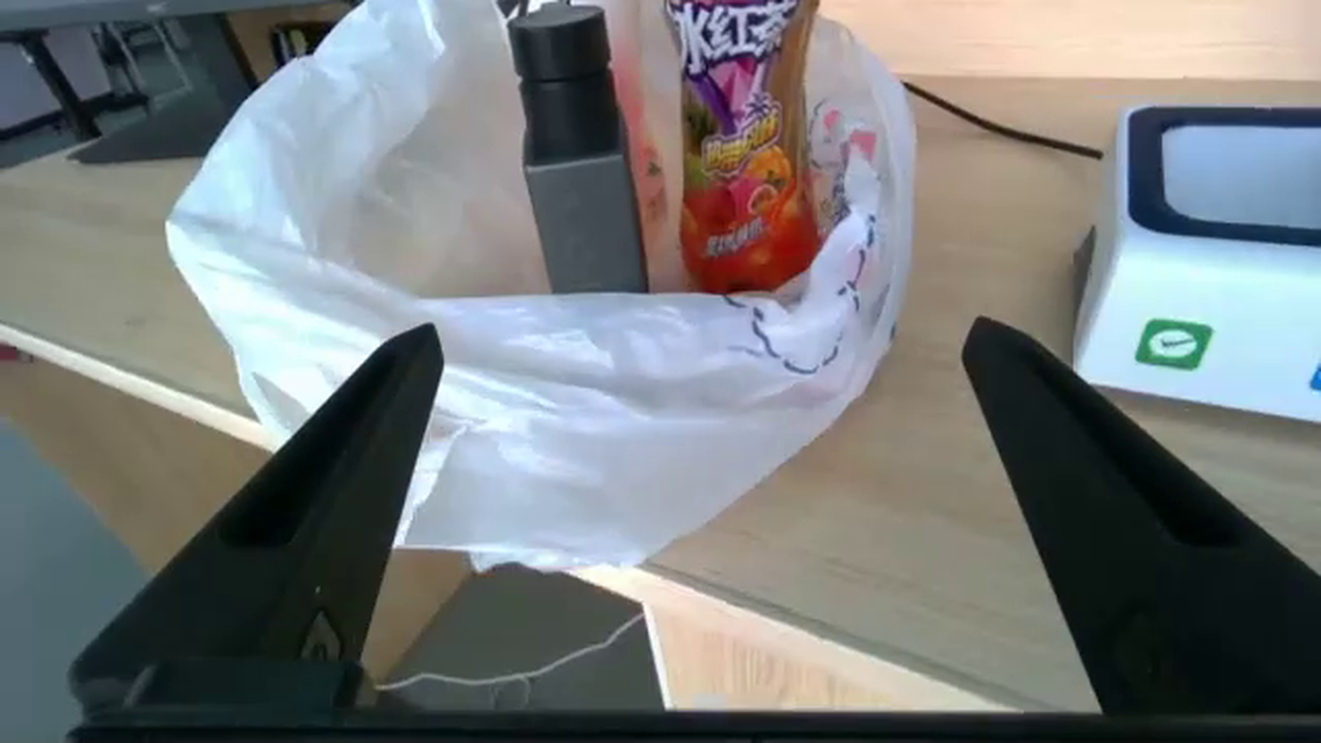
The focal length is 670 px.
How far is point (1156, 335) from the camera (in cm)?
22.9
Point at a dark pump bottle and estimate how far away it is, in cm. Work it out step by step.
Position in the image: (578, 153)
Edge pixels: (524, 161), (626, 144)
Size in the image = sqrt((626 - 524)**2 + (161 - 144)**2) = 103 px
Actual size ~ 3.2 cm
Distance from the camera = focal length * actual size / size in the image = 670 * 3.2 / 103 = 20.8 cm
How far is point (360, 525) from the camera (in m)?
0.086
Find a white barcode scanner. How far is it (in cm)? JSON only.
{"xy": [1210, 236], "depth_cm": 21.9}
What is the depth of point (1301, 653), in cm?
6.3
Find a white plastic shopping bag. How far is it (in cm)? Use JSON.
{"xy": [599, 393], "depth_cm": 20.3}
